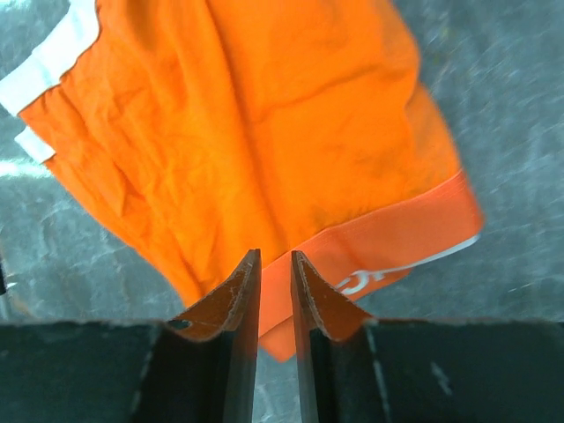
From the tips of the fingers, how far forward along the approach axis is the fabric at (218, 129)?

approx. 58 millimeters

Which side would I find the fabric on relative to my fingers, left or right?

left

